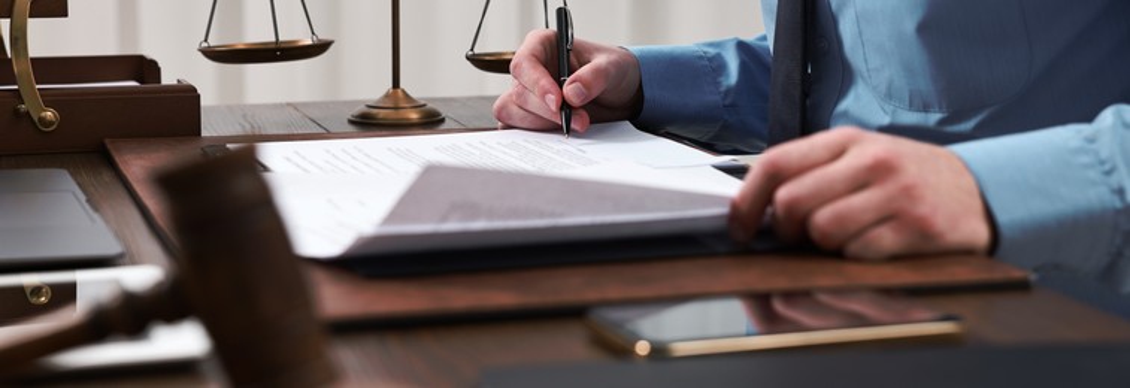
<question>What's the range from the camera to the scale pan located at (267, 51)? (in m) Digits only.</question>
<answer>1.728</answer>
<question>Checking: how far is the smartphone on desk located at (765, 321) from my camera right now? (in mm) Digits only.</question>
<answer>930</answer>
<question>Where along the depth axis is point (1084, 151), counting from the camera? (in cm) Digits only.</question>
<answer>112.7</answer>
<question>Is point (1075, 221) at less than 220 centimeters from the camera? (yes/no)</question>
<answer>yes</answer>
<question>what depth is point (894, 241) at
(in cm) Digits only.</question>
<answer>103.6</answer>
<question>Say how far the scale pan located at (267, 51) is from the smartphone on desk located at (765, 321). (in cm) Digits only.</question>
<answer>87.4</answer>
